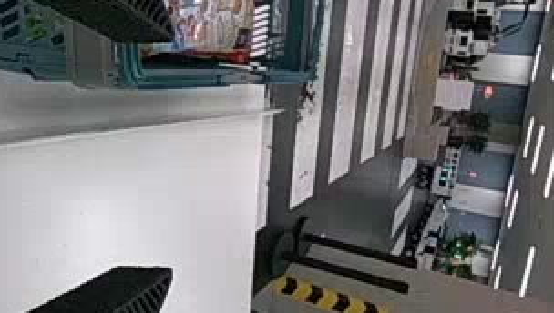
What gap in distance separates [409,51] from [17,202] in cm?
575.8

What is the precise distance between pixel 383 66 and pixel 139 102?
424.9cm

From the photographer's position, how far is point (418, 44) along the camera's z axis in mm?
6094

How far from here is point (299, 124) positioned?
2678 mm

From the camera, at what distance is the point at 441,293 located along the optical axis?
2670mm

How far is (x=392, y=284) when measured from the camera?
2353 mm

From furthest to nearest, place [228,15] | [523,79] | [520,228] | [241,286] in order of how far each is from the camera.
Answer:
[523,79] > [520,228] > [241,286] > [228,15]

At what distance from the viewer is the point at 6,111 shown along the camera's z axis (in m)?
0.349

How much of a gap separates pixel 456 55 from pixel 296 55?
977.1 cm

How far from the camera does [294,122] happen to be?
2600 millimetres

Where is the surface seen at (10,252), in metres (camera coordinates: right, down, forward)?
(-0.236, 0.085, 0.378)

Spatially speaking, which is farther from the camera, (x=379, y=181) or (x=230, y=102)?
(x=379, y=181)

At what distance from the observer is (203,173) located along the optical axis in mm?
601

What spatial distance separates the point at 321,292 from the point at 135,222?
231.4cm

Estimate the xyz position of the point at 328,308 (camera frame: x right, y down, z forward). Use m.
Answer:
(0.346, 1.001, 2.574)

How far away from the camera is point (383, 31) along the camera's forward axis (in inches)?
161.80

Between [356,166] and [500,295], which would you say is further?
[356,166]

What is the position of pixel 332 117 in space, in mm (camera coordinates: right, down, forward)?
(463, -322, 3218)

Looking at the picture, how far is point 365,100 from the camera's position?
394.2 cm

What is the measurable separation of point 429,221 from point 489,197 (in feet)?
13.754

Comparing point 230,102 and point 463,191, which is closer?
point 230,102

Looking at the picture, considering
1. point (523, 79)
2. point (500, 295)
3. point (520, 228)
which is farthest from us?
point (523, 79)

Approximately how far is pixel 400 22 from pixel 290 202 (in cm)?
309.4
